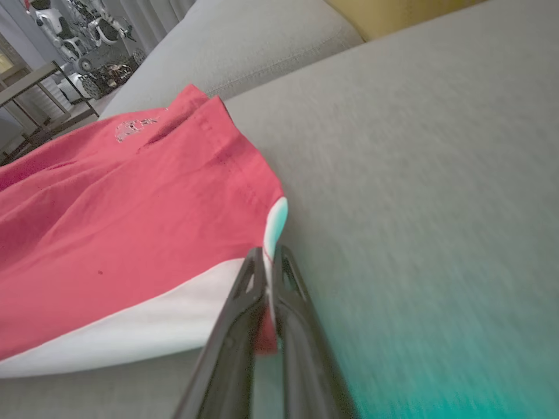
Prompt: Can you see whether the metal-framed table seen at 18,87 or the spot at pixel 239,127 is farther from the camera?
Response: It's the metal-framed table seen at 18,87.

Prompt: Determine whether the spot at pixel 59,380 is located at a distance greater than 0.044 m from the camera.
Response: yep

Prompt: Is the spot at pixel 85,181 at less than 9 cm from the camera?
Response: nope

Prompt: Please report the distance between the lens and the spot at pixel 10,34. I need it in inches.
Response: Approximately 109.9 in.

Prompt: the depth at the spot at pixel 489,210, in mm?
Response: It's roughly 101 mm from the lens.

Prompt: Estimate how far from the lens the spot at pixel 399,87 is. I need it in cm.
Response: It's about 17.9 cm away.

